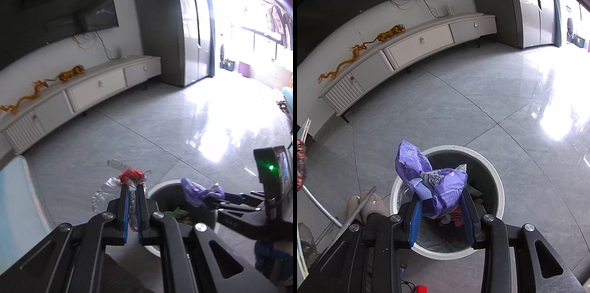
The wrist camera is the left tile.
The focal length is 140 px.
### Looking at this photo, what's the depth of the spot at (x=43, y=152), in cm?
92.6 centimeters

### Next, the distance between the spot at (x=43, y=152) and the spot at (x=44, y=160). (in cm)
11.5 centimeters

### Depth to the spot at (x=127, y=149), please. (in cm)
89.9 centimeters

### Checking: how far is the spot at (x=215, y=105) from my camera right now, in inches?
50.1 inches

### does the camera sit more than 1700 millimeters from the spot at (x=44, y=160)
no

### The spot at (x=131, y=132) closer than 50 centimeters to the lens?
no

